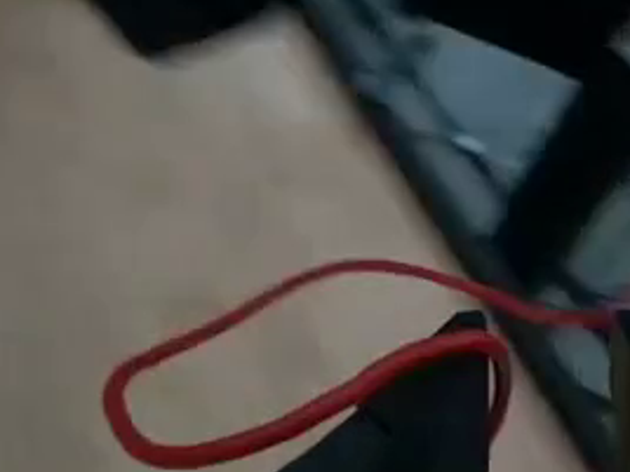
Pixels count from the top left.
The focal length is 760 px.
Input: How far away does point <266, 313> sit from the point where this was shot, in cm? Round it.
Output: Roughly 47 centimetres.
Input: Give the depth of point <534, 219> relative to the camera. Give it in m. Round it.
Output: 1.12 metres or so.
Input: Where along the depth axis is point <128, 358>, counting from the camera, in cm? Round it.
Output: It's 43 centimetres away.
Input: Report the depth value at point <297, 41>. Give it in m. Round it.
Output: Around 0.70 metres.
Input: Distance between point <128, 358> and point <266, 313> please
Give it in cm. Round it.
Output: About 8 centimetres apart.
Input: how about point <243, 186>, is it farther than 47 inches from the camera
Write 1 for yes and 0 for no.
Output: 0
